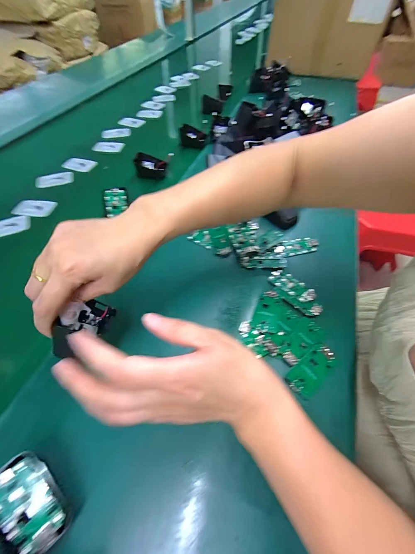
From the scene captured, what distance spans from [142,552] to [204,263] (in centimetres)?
30.6

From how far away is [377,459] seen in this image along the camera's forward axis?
24.5 centimetres

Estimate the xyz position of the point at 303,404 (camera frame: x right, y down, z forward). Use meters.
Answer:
(0.102, 0.134, 0.247)

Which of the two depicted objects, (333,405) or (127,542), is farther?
(333,405)

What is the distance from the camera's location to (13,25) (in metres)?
1.53

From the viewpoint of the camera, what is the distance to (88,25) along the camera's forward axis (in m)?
1.68

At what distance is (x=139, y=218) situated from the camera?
211mm

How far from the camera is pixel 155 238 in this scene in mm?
213

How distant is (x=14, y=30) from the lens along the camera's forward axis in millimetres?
1559

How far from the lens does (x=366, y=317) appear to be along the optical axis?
12.51 inches

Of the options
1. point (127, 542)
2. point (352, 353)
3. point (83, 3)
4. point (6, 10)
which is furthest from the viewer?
point (83, 3)

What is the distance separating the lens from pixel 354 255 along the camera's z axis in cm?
35.6

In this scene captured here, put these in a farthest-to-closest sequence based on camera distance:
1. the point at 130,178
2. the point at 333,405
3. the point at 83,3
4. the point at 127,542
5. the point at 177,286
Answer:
the point at 83,3 > the point at 130,178 > the point at 177,286 > the point at 333,405 > the point at 127,542

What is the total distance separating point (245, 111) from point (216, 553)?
60.7 centimetres

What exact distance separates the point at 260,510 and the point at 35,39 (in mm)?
2552

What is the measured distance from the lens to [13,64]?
1335 millimetres

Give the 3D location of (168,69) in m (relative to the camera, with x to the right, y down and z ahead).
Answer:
(-0.216, -1.141, 1.291)

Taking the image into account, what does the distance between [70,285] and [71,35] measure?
2.31 meters

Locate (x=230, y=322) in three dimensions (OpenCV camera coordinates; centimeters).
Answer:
(2.9, 5.8, 30.2)

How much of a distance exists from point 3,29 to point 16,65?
56.1 cm

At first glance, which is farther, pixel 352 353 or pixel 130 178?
pixel 130 178

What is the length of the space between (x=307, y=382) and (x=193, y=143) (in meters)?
0.57

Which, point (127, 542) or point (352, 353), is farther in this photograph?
point (352, 353)
